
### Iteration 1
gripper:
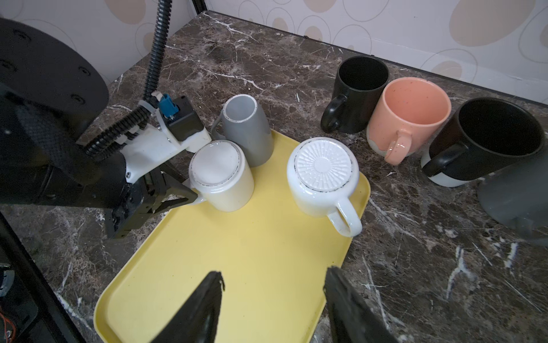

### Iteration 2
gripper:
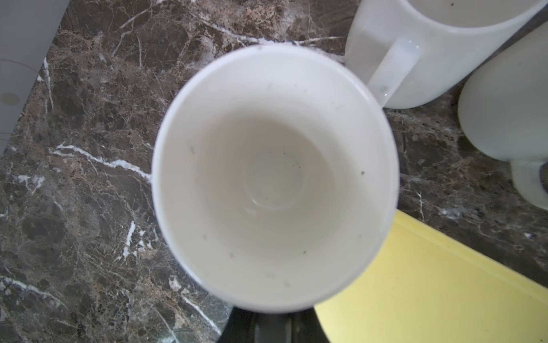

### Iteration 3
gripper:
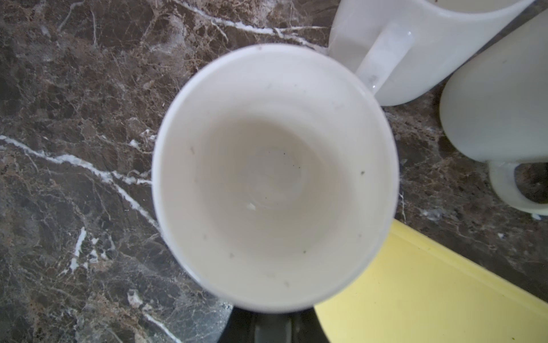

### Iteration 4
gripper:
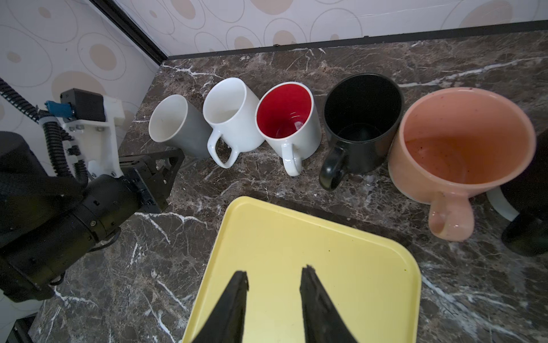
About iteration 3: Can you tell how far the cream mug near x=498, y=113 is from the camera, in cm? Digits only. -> 12.1
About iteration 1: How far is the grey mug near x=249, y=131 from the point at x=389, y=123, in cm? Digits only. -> 20.5
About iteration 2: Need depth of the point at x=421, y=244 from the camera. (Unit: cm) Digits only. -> 16.3
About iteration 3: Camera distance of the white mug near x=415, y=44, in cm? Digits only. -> 9.8
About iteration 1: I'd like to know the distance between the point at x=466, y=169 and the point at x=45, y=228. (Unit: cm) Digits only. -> 68.0
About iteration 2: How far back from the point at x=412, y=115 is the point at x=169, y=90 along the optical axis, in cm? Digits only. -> 4.4
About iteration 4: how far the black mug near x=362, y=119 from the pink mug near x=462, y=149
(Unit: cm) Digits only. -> 11.6
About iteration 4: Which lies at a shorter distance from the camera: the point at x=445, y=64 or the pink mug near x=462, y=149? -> pink mug near x=462, y=149
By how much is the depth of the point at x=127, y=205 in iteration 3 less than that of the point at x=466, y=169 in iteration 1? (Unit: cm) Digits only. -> 7.5
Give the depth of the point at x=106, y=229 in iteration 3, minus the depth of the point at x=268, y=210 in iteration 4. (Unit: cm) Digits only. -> -12.1
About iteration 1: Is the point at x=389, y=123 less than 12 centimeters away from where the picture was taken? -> no
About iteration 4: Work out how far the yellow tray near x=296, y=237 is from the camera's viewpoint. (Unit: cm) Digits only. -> 27.5
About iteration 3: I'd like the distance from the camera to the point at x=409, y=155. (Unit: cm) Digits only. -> 16.6
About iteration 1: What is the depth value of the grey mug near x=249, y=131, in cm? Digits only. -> 28.4
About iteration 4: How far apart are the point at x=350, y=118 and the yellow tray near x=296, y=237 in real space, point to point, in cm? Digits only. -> 17.7
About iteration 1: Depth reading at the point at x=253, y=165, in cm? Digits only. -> 34.8
